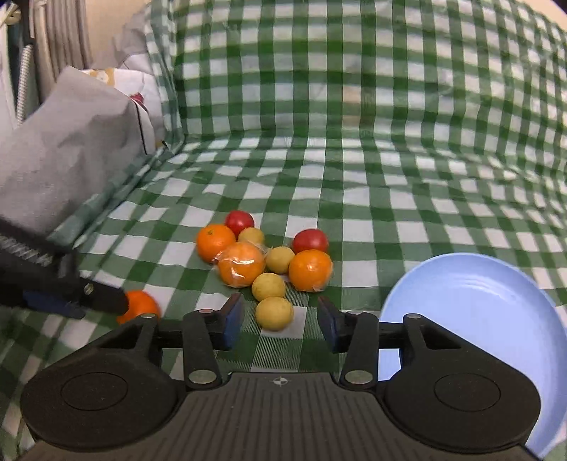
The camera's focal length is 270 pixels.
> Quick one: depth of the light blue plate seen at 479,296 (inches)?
7.4 inches.
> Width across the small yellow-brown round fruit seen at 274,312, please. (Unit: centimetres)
2.9 centimetres.
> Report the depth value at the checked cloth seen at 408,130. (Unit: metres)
0.434 metres.
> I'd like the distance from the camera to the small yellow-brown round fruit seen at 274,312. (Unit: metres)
0.190 metres.
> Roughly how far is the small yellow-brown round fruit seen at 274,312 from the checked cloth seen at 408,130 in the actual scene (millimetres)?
433 millimetres.
